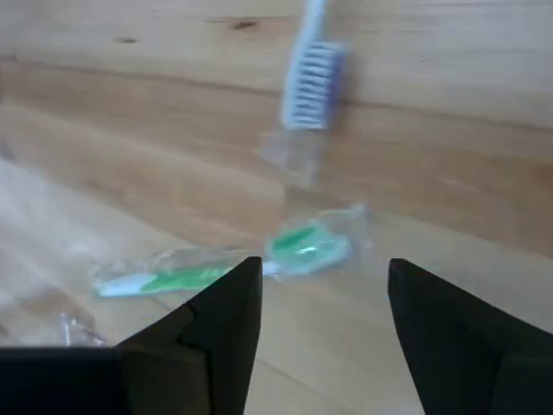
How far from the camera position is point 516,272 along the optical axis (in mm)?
107

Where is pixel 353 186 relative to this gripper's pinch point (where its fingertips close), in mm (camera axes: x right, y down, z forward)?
(13, -27, 25)

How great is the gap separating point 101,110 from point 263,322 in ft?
0.49

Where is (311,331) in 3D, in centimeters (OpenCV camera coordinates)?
(1.5, 5.2, 15.6)

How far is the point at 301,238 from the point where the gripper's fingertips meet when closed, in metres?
0.04

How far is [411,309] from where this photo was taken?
8.7 cm

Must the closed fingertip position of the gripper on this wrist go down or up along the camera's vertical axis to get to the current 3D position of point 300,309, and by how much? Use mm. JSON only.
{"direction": "down", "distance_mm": 24}

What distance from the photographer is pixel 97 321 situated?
0.27 meters

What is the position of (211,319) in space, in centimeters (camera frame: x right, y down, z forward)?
(-1.2, 2.1, 6.9)

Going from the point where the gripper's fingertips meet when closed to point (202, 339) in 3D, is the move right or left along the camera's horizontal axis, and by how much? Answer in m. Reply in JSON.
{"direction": "left", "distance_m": 0.027}

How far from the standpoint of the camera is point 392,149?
12.2 cm

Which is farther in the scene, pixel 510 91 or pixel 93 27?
pixel 93 27

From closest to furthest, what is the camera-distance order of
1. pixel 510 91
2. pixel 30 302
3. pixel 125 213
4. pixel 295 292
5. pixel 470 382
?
pixel 470 382 → pixel 510 91 → pixel 295 292 → pixel 125 213 → pixel 30 302

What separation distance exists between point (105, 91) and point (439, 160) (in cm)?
18.0

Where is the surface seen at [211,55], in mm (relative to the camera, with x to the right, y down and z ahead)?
(-28, -64, 161)

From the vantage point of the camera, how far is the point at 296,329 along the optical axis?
161mm

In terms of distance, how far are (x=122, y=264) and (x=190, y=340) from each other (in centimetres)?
18.9

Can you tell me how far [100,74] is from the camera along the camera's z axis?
210 mm

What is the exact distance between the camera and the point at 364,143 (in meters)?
0.13

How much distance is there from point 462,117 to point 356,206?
1.77 inches

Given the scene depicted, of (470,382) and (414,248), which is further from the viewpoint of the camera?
(414,248)

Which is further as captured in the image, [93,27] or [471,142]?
[93,27]

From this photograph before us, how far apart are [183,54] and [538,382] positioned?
0.560ft

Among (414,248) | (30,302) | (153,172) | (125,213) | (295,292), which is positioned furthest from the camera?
(30,302)

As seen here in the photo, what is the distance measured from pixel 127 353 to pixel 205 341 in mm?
25

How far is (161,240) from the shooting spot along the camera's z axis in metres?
0.20

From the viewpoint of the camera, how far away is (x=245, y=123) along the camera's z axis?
0.16m
